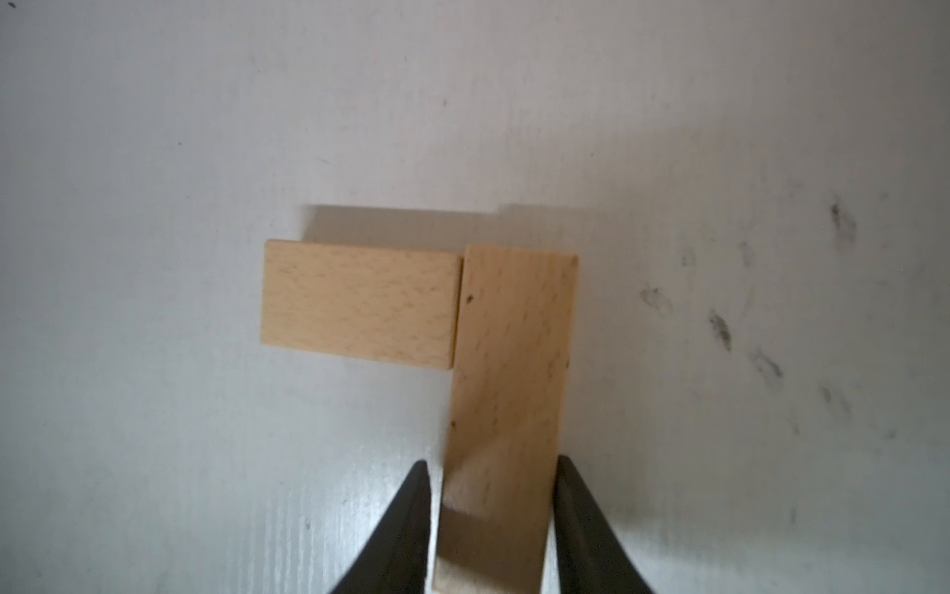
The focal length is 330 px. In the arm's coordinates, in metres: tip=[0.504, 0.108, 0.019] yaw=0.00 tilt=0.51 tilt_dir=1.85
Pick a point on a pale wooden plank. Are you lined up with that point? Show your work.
Pale wooden plank: at (354, 302)
Going straight down, the gripper lands at: (482, 482)
Offset right in the picture ~ -0.034 m
Offset up in the picture ~ 0.048 m
Picture right, in the arm's axes = (cos(yaw), sin(yaw)) = (cos(0.00), sin(0.00)) = (1.000, 0.000)
Picture up, in the arm's axes = (-sin(yaw), cos(yaw)) = (0.000, 1.000)
Move = offset right * picture right + offset up * picture up = -0.034 * (1.000, 0.000) + 0.048 * (0.000, 1.000) = (-0.034, 0.048) m
New position = tip + move = (0.504, 0.108) + (-0.034, 0.048) = (0.470, 0.156) m
Length of the move = sqrt((-0.034)**2 + 0.048**2) = 0.059 m
Lined up (within 0.02 m)? 0.059 >= 0.02, so no
